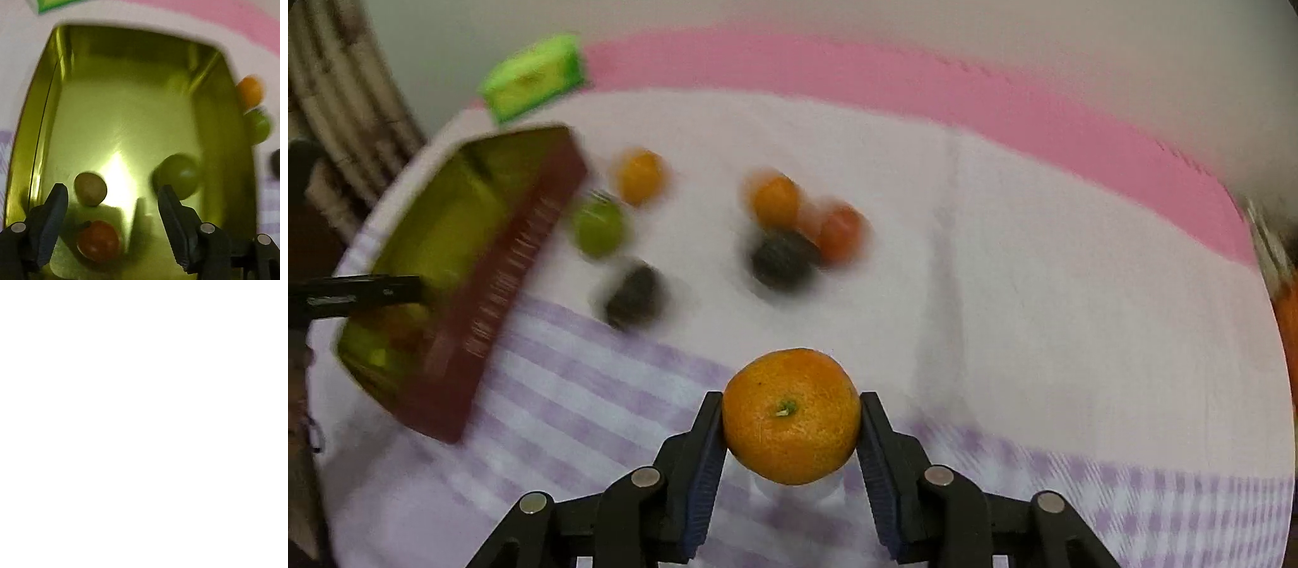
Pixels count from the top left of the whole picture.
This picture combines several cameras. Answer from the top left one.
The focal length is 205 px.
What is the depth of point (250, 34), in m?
0.282
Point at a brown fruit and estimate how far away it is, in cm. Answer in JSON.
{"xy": [90, 189], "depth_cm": 14.2}
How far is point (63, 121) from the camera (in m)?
0.180
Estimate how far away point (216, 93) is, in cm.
19.2
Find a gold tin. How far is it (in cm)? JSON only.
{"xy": [45, 116], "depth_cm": 17.6}
